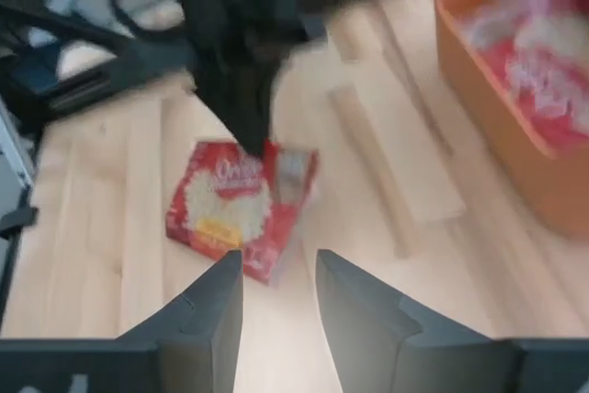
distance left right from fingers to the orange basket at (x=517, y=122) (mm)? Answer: 161 millimeters to the right
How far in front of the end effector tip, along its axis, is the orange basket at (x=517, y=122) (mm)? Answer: around 135 millimeters
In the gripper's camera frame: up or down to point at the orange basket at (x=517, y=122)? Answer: up
